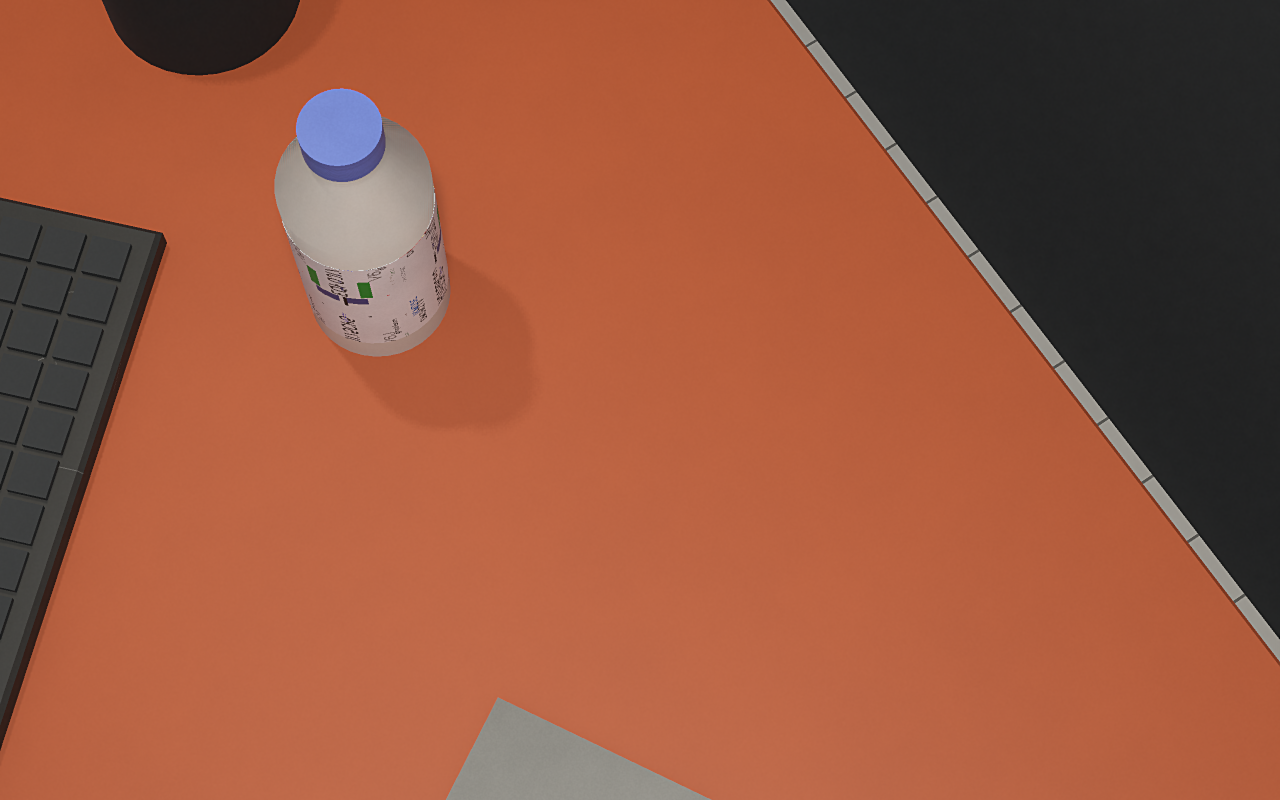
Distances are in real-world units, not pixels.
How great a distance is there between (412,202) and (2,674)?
24.0cm

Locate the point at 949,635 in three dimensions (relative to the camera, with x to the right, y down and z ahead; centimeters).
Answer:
(12.1, 9.2, 86.7)

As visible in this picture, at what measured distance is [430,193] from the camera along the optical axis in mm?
815

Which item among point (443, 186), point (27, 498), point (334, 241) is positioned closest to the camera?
point (334, 241)

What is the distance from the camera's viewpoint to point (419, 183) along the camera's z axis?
0.81 metres

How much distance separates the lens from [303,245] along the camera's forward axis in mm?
814

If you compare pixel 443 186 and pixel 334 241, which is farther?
pixel 443 186

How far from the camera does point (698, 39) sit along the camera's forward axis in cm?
95.5

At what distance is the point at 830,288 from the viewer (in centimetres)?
91.6

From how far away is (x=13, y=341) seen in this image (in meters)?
0.89

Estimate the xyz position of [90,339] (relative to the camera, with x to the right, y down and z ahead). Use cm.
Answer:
(-21.9, -2.4, 88.6)

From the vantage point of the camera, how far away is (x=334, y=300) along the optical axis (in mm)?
853

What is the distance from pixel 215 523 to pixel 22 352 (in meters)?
0.10

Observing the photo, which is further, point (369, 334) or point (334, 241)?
point (369, 334)

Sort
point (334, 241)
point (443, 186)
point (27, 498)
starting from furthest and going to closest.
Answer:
1. point (443, 186)
2. point (27, 498)
3. point (334, 241)

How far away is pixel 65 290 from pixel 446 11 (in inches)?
8.00

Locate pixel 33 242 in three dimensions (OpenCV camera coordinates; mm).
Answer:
(-246, -64, 900)

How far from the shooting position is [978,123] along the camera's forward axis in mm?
1474

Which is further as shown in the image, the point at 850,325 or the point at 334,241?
the point at 850,325

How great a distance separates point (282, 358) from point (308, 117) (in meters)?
0.15

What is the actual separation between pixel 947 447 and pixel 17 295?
379mm

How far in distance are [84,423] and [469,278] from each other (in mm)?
165

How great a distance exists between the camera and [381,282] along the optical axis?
834 mm
